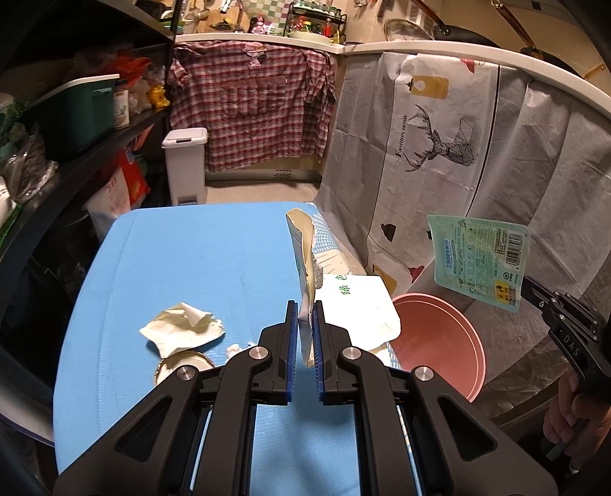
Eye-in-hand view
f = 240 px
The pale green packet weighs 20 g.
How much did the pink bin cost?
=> The photo can't tell me what the bin cost.
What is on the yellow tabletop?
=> The tabletop is blue, not yellow; crumpled paper is on it.
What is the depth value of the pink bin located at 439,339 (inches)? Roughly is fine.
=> Approximately 17 inches.
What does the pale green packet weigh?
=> 20 g
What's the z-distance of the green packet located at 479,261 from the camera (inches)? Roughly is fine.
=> Approximately 7 inches.
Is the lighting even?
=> No, the table is well lit, but the shelves on the left are quite dark.
